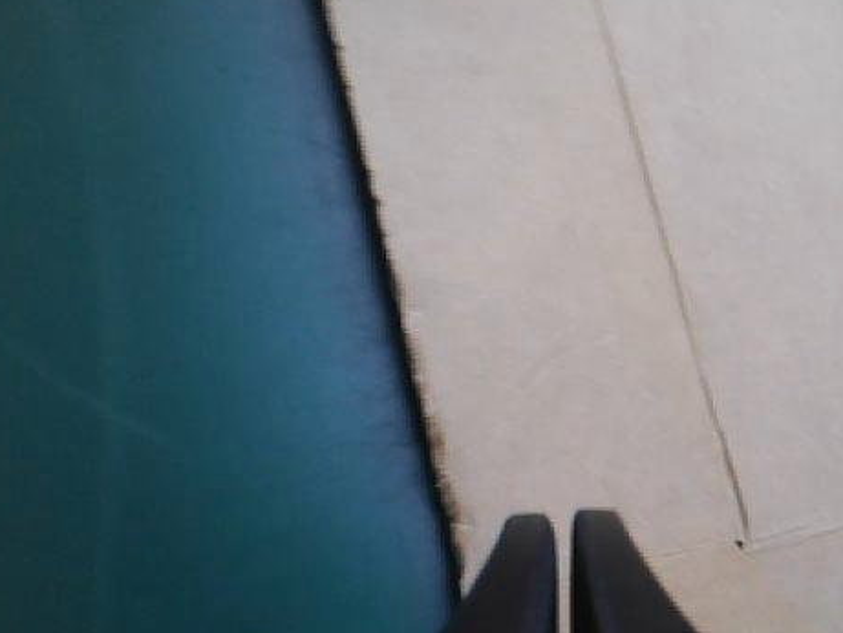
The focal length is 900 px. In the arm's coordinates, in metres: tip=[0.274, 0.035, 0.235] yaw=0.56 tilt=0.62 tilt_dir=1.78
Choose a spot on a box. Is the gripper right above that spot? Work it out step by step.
Box: at (803, 222)
Where the gripper would land: (439, 559)
Error right in the image ≈ 0.135 m
Error up in the image ≈ 0.117 m
Image right, in the arm's axes = (cos(yaw), sin(yaw)) = (cos(0.56), sin(0.56)) = (0.847, 0.531)
Image up, in the arm's axes = (-sin(yaw), cos(yaw)) = (-0.531, 0.847)
Move = error right * image right + error up * image up = 0.135 * (0.847, 0.531) + 0.117 * (-0.531, 0.847) = (0.052, 0.171) m
Target = tip + move = (0.274, 0.035) + (0.052, 0.171) = (0.326, 0.206) m
Length of the move = sqrt(0.052^2 + 0.171^2) = 0.179 m
Lined up (within 0.02 m)? 0.179 >= 0.02, so no
